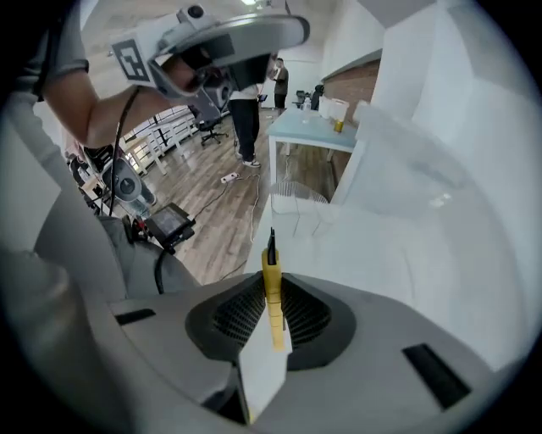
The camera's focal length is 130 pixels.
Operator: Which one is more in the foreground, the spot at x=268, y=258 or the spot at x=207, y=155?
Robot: The spot at x=268, y=258
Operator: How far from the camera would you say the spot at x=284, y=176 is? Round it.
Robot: Roughly 5 feet
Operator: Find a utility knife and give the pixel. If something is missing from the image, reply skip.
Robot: x=271, y=270
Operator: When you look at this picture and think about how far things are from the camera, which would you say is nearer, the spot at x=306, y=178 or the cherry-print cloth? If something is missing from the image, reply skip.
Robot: skip
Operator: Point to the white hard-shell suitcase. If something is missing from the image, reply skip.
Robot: skip
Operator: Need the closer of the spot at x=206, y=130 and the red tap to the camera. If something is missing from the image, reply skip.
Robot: skip
